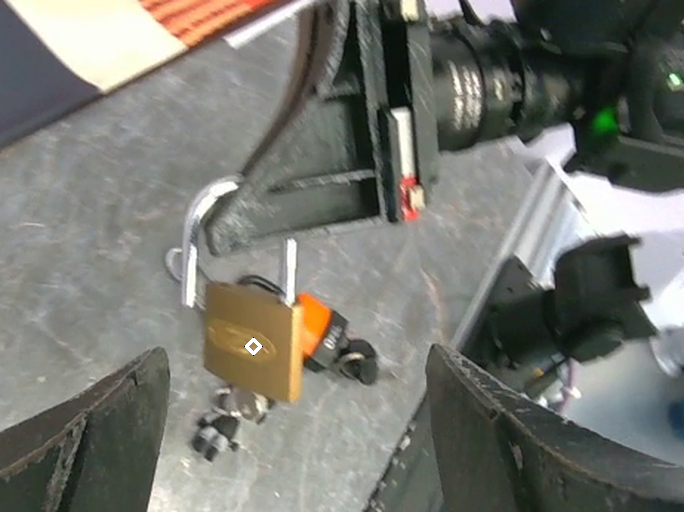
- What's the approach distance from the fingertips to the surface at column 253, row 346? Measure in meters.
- 0.083 m
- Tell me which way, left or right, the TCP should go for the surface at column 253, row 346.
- left
